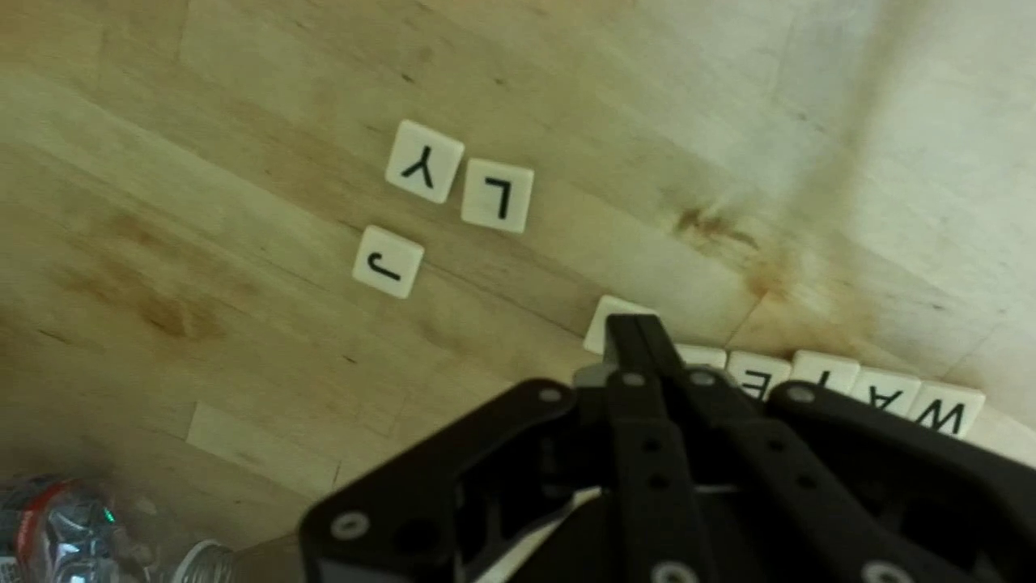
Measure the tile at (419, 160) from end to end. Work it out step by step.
Real size ≈ 1.9 cm
Edges: (392, 150), (455, 173)
Size in pixels = √((455 − 392)² + (173 − 150)²) = 67 px
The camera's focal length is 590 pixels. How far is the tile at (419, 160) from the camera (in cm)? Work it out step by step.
Depth = focal length × real size ÷ size in pixels = 590 × 1.9 ÷ 67 = 16.7 cm
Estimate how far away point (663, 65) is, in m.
0.153
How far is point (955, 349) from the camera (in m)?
0.176
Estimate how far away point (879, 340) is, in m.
0.178
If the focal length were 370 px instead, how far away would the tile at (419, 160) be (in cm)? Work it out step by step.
Depth = focal length × real size ÷ size in pixels = 370 × 1.9 ÷ 67 = 10.5 cm
